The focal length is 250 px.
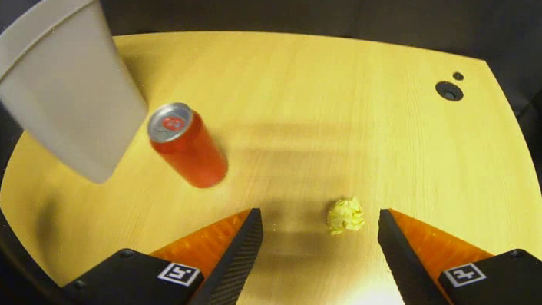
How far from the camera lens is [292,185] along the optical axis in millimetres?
282

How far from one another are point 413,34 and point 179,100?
1.564 feet

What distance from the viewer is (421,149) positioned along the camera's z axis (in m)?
0.280

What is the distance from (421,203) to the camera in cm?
24.3

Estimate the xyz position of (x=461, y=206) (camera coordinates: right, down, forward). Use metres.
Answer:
(0.225, 0.087, 0.228)

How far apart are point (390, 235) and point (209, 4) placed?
548 mm

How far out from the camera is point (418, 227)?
11.3 cm

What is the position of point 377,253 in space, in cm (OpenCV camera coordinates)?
(10.5, 12.7, 22.2)

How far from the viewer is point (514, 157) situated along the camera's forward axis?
23.8cm

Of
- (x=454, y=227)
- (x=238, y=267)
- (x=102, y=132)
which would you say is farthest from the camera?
(x=102, y=132)

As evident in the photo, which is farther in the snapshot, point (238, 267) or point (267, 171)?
point (267, 171)

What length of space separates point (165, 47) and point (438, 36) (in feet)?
2.039

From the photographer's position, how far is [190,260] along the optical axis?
0.327 ft

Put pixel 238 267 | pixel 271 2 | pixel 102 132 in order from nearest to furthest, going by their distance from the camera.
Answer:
pixel 238 267 → pixel 102 132 → pixel 271 2

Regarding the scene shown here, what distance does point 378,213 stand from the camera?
0.809ft

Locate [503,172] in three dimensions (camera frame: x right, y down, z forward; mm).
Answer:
(327, 53, 233)

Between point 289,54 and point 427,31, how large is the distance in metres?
0.296

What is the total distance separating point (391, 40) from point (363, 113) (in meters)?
0.248

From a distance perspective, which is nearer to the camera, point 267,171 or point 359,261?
point 359,261

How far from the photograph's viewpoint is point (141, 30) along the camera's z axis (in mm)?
537

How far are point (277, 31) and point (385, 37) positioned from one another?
0.236 meters

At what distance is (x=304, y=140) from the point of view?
1.031 feet

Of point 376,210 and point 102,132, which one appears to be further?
point 102,132
